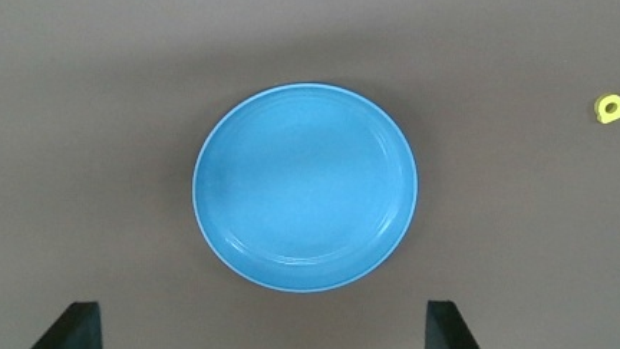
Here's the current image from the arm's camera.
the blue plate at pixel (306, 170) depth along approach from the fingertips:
34.2cm
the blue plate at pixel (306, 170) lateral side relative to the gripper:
right
